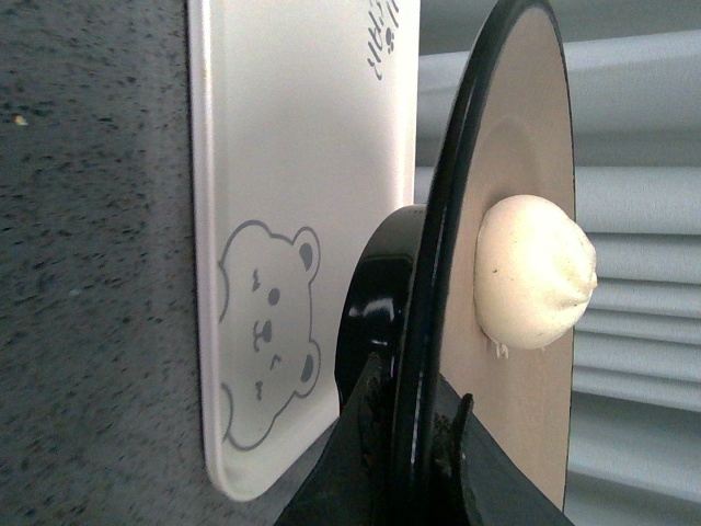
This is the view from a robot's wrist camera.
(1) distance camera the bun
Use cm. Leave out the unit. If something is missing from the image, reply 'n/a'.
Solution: 13.9
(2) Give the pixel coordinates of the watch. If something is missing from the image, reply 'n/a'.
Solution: n/a
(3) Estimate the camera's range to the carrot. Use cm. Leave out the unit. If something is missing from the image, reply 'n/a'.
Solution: n/a
